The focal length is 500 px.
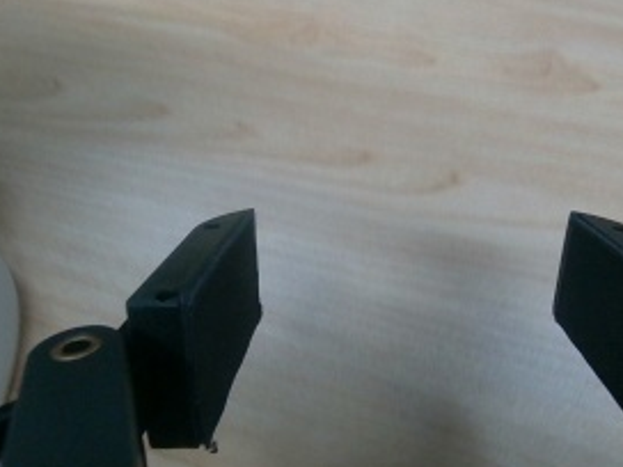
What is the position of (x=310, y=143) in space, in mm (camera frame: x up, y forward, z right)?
(35, 190, 0)

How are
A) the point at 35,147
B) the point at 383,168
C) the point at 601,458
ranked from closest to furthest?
1. the point at 601,458
2. the point at 383,168
3. the point at 35,147

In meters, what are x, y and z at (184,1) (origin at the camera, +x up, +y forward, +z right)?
(0.111, 0.241, -0.060)

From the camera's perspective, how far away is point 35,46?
232 mm

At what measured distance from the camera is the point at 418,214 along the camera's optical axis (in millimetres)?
170

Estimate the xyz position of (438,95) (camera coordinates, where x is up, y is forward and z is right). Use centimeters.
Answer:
(5.6, 19.6, 5.2)

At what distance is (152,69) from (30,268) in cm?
9.6

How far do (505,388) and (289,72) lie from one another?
0.485 feet

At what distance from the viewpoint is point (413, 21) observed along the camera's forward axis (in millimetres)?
220

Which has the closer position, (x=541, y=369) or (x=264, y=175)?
(x=541, y=369)

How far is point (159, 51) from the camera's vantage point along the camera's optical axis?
224 mm

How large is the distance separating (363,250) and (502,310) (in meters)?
0.05

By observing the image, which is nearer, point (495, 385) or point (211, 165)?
point (495, 385)

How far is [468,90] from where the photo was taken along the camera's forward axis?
19.6cm

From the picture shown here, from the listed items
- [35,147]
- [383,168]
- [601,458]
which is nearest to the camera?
[601,458]

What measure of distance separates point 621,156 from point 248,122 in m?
0.14

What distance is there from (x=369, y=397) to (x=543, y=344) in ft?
0.18

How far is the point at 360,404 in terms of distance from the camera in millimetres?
141

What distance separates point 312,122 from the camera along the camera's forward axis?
0.20 m

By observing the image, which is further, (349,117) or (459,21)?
(459,21)

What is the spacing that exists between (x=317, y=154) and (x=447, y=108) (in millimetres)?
56

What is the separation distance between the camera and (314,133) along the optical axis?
0.19 m

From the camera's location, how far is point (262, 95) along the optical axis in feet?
0.67
